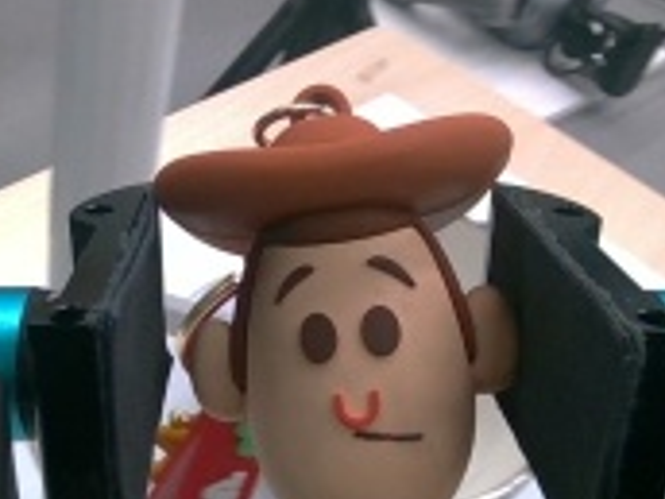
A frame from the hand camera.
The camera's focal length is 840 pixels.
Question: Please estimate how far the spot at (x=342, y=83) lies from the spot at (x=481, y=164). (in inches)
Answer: 21.6 inches.

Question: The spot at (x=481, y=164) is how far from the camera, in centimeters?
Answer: 10.2 centimeters.

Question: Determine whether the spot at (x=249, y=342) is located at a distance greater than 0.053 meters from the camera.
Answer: Yes.

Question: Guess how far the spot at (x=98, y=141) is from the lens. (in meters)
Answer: 0.147 meters.

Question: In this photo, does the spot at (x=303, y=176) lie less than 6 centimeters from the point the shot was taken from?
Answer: No.

